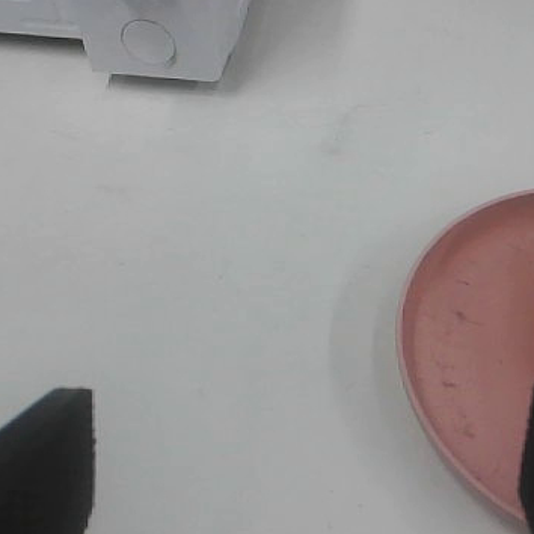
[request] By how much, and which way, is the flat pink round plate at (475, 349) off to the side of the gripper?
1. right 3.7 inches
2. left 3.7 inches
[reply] 1
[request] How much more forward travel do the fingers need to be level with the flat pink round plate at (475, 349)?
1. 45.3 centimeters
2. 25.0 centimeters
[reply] 2
